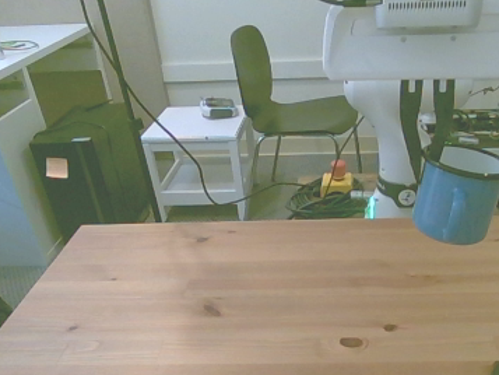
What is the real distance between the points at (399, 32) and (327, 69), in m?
0.074
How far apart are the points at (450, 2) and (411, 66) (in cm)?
6.2
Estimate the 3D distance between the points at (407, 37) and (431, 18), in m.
0.026
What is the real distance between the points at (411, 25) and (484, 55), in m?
0.071
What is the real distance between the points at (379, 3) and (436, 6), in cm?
5.1
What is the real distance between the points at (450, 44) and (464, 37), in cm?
1.3
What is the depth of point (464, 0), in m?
0.477
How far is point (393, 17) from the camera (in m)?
0.497
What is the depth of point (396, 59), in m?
0.506
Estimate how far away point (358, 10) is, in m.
0.498
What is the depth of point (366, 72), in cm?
51.6
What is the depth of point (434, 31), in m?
0.491
